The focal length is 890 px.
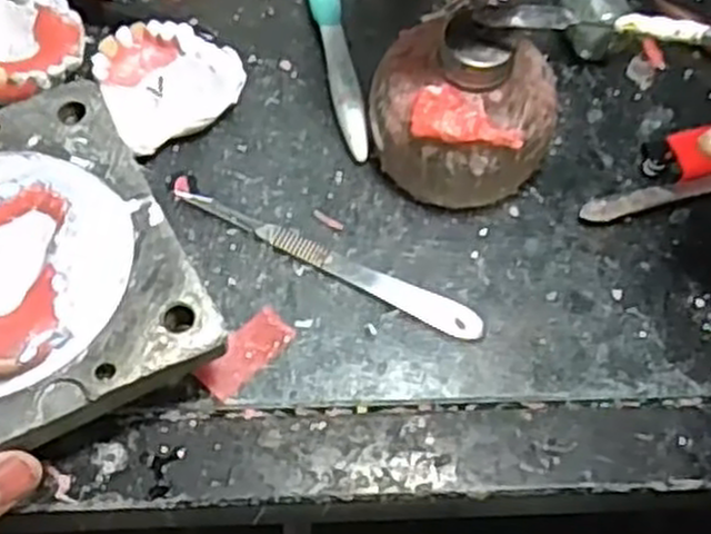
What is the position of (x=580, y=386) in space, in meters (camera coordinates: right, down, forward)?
(0.088, 0.047, 0.351)

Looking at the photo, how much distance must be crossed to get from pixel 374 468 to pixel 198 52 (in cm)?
19.2

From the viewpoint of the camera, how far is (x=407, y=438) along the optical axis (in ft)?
1.108

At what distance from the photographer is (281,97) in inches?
15.97

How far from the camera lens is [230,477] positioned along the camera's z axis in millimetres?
328

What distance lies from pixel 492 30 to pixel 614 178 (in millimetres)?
101

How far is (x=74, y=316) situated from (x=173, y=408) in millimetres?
56

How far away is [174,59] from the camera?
0.389 meters

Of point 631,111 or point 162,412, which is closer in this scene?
point 162,412

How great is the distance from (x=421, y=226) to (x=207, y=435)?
4.86 inches

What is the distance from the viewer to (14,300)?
1.036 ft

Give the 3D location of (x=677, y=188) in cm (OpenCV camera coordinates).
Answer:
(14.0, -3.4, 38.7)

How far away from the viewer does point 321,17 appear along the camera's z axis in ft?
1.362

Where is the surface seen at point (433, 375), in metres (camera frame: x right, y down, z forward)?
(0.030, 0.042, 0.348)

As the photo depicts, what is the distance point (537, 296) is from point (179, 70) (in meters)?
0.181

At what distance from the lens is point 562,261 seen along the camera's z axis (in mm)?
374

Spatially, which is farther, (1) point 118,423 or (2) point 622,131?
(2) point 622,131

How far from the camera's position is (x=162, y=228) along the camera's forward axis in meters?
0.325

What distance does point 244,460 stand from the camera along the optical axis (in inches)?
13.03

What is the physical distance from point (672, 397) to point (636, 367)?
0.018 meters
